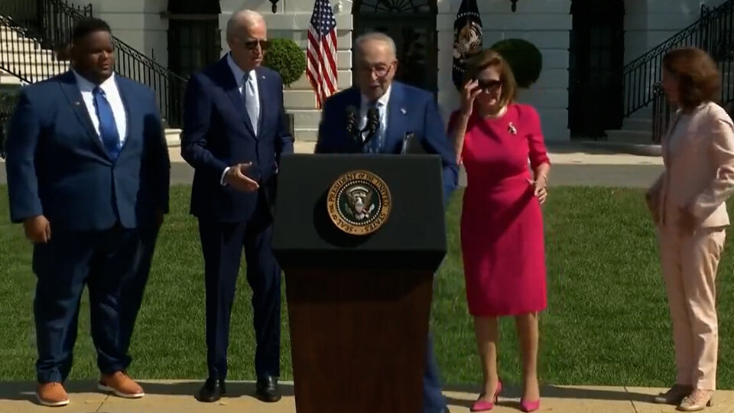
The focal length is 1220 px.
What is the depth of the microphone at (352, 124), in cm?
509.8
